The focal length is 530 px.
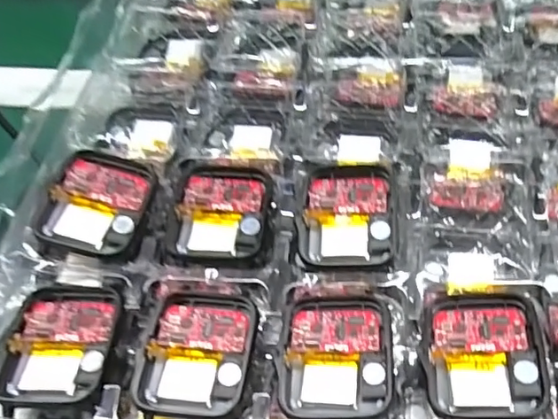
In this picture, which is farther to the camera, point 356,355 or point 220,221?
point 220,221

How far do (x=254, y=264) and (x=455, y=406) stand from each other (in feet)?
0.288

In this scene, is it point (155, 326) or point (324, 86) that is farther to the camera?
point (324, 86)

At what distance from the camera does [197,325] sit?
7.49 inches

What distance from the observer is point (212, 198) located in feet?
0.718

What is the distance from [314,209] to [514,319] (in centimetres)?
8.4

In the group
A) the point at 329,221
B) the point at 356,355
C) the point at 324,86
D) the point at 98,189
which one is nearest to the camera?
the point at 356,355

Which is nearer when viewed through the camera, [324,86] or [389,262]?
[389,262]

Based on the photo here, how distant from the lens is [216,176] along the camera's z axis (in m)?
0.225

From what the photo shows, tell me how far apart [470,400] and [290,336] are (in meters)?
0.063

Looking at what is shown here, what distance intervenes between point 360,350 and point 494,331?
0.149 ft

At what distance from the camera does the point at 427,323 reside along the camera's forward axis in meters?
0.172

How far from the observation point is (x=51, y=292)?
207 millimetres

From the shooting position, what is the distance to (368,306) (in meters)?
0.183

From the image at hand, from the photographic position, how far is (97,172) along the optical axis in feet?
0.750

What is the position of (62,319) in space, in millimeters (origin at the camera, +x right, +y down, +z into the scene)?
(-76, 40, 199)

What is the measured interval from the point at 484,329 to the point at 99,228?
14.9cm

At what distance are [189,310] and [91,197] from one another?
0.065 meters

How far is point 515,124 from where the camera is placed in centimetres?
22.9

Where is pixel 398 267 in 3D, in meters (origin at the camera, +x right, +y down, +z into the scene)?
(0.044, 0.022, 0.192)

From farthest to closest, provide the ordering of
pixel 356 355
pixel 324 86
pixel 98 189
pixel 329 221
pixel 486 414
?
pixel 324 86 > pixel 98 189 > pixel 329 221 > pixel 356 355 > pixel 486 414

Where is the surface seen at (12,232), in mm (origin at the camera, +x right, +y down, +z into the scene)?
(-98, 10, 214)

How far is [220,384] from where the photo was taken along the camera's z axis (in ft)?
0.582
